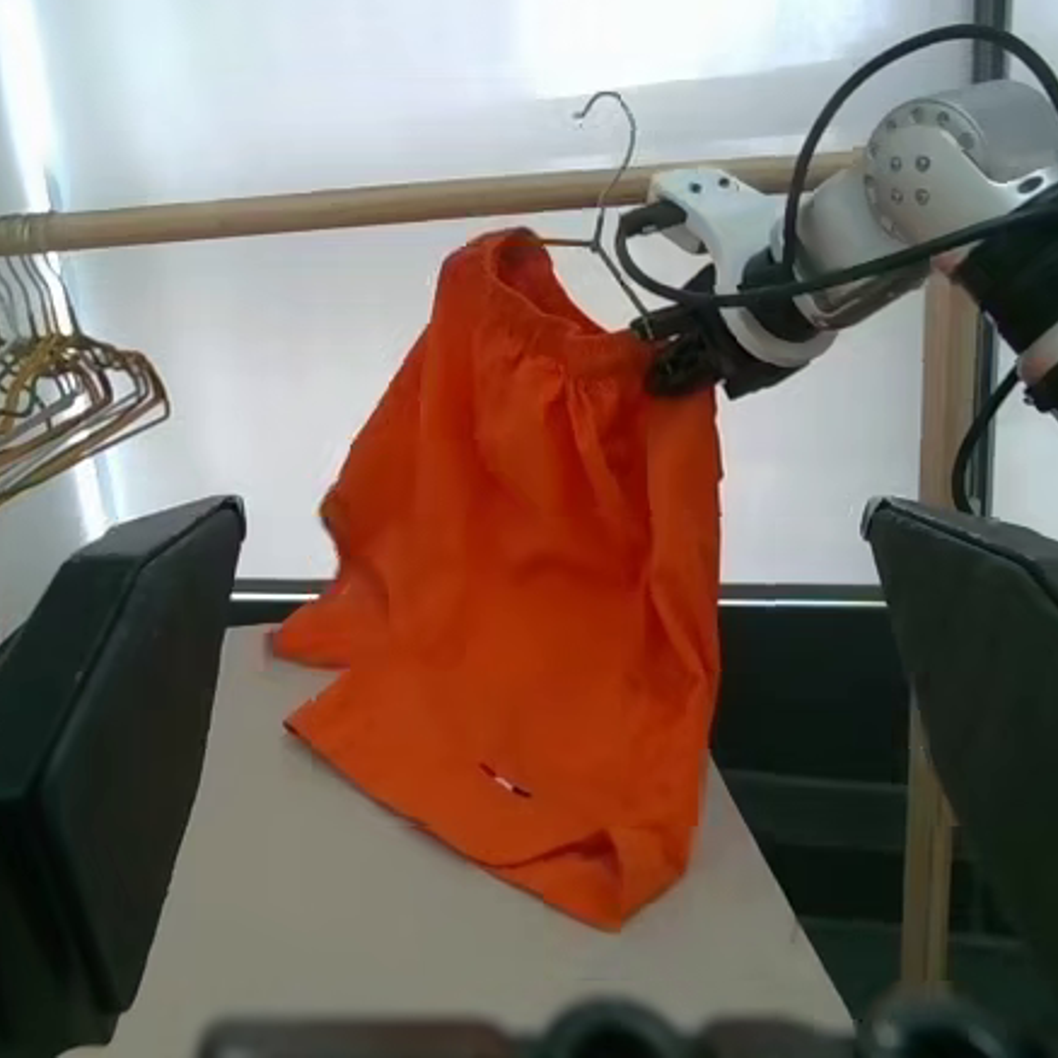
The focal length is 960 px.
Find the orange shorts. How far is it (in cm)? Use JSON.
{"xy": [518, 621], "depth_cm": 58.5}
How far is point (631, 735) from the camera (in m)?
0.501
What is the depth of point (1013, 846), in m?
0.080
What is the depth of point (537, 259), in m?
0.587
